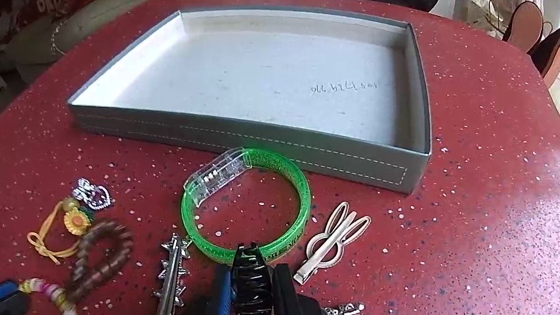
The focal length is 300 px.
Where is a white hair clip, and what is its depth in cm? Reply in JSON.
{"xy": [330, 242], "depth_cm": 15.7}
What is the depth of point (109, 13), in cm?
89.0
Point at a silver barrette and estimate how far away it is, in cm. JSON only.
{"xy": [171, 280], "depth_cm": 14.9}
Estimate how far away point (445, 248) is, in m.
0.143
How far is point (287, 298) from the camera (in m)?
0.089
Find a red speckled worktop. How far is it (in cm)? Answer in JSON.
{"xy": [474, 208], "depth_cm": 15.3}
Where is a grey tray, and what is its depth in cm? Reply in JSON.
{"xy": [210, 131], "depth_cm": 18.8}
